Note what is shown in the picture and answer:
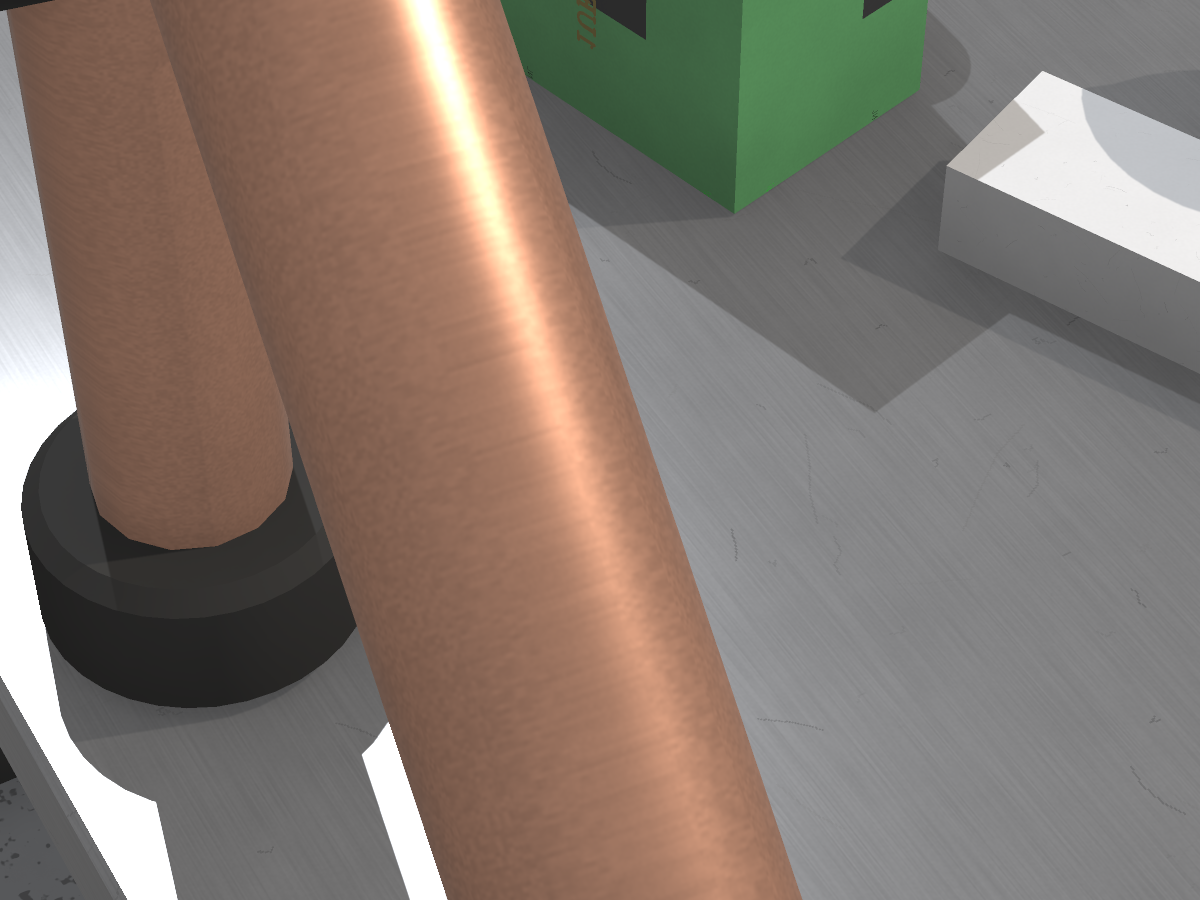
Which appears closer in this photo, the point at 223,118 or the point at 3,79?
the point at 223,118

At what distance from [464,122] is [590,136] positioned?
0.39 meters

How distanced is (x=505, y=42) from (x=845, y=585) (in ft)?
0.96

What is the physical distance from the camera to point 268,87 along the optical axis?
0.35 m

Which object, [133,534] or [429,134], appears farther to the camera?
[133,534]

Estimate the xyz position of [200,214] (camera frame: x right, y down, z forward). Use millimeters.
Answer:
(-70, -41, 540)

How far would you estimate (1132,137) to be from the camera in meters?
0.70

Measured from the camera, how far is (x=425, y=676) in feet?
1.15

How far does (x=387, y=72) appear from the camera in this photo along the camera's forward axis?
34.9 cm

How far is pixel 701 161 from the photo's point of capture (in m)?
0.71

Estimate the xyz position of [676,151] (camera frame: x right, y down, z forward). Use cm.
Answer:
(1.8, -7.0, 72.0)

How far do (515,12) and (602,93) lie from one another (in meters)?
0.03

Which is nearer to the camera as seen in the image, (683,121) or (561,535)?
(561,535)

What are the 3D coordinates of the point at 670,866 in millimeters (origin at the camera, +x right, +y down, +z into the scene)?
(8, 47, 345)

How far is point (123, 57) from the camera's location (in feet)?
1.68

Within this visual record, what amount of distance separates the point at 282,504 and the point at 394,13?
10.48 inches

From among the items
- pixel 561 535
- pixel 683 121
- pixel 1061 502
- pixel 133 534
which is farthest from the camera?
pixel 683 121

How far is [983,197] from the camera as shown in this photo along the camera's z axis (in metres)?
0.69

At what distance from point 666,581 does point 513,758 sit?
2.7cm

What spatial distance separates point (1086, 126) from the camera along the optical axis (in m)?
0.70

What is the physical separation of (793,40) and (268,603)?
191mm

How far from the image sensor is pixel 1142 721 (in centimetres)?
61.3

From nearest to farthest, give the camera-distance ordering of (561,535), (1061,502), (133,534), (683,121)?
(561,535)
(133,534)
(1061,502)
(683,121)
